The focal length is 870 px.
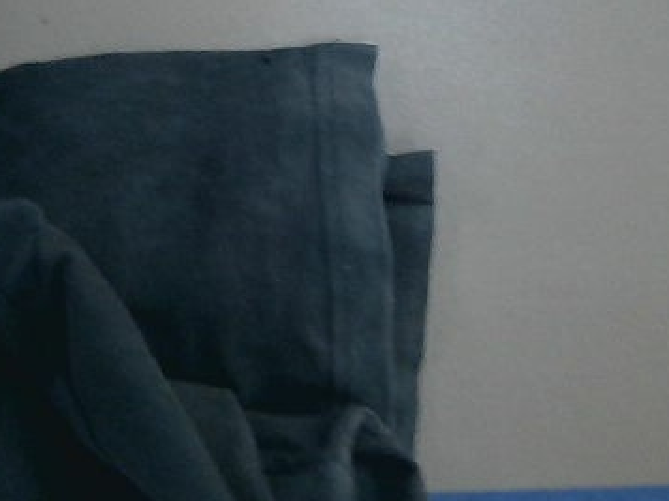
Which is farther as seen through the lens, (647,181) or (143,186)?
(647,181)

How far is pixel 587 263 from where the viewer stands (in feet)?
1.135

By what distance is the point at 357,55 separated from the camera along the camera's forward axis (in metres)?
0.341

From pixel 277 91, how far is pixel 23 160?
9.9 cm

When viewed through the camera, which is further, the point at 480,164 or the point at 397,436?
the point at 480,164

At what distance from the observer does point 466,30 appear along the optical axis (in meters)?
0.357

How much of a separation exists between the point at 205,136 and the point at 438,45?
0.343ft

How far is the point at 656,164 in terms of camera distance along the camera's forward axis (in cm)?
35.7

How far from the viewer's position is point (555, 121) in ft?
1.163

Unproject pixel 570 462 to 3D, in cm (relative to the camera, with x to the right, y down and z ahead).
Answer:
(8.6, 7.7, 33.2)

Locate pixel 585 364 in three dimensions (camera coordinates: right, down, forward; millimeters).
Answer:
(94, 43, 339)

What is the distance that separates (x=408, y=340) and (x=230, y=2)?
0.498 ft

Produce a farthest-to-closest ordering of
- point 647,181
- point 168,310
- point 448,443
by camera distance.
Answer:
point 647,181 → point 448,443 → point 168,310

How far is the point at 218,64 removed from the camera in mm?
333

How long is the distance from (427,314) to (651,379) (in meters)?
0.088

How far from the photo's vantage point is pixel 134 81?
32.7 cm

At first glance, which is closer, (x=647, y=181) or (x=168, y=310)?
(x=168, y=310)

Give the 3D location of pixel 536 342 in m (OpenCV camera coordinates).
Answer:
(0.076, 0.034, 0.338)

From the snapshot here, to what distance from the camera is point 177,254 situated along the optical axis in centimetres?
31.1

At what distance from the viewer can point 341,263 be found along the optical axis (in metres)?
0.317

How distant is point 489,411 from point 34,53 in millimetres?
221

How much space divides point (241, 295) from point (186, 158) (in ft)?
0.182

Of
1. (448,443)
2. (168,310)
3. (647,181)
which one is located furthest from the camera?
(647,181)
